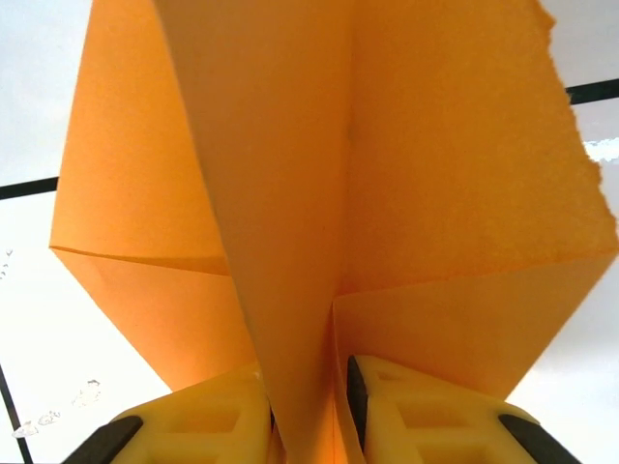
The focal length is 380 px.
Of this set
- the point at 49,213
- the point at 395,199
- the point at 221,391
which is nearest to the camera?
the point at 221,391

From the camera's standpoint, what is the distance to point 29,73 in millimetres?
108

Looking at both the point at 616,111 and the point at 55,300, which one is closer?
the point at 616,111

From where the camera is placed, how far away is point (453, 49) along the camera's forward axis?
8.7cm

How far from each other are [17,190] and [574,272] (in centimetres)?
15.8

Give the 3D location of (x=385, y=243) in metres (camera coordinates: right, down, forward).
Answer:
(0.019, 0.002, 0.097)

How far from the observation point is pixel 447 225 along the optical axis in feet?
0.310

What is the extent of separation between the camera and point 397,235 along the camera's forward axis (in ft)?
0.315

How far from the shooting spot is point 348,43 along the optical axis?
87 millimetres

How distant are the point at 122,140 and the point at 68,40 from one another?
31mm

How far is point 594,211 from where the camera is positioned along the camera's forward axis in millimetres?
89

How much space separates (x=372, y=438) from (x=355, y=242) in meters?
0.048

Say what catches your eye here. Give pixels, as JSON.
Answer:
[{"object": "paper", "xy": [290, 193]}]

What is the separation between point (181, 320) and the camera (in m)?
0.103

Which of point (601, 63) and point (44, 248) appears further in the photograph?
point (44, 248)

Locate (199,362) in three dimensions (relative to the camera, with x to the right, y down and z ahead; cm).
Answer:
(-3.0, 3.5, 10.5)

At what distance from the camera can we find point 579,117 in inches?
3.36
